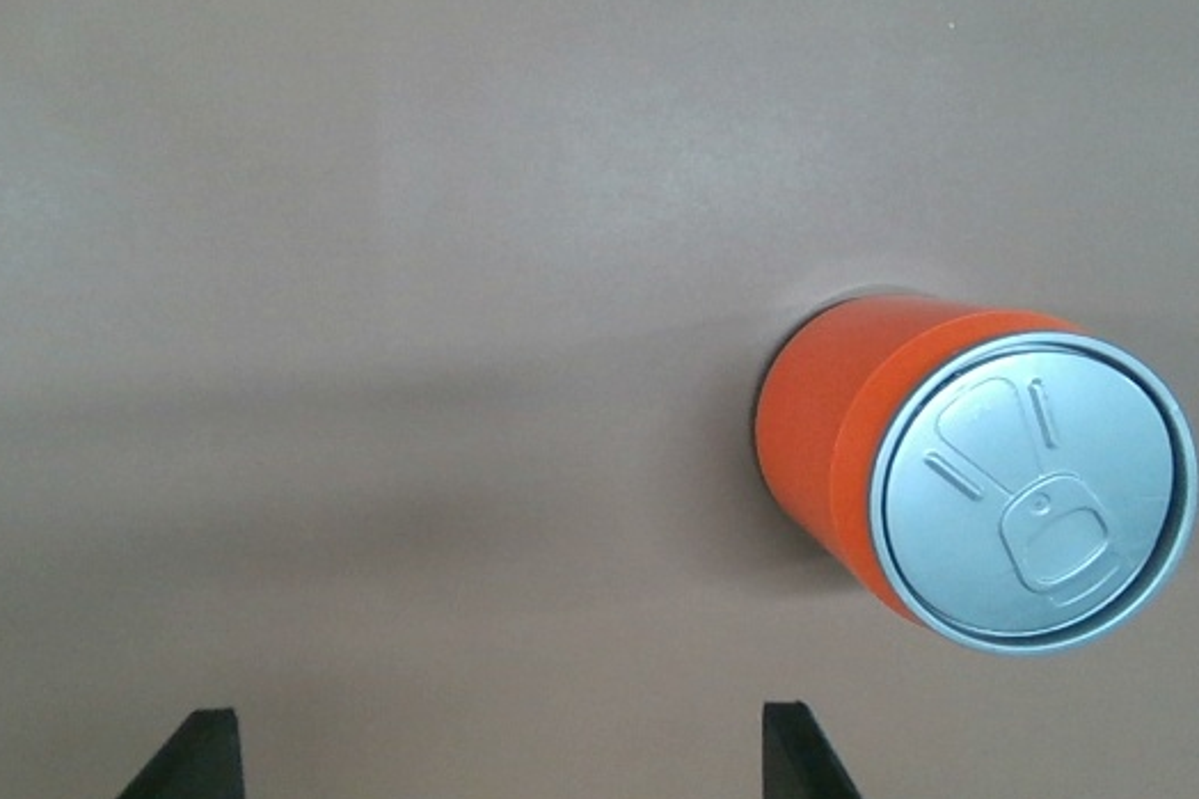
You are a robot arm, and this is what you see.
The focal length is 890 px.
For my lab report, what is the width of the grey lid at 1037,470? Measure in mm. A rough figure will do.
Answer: 161
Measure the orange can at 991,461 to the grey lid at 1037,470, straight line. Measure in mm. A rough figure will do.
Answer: 24
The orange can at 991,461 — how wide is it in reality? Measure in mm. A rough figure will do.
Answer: 163
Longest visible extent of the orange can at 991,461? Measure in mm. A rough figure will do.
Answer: 251
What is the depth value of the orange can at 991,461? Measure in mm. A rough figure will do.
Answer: 431
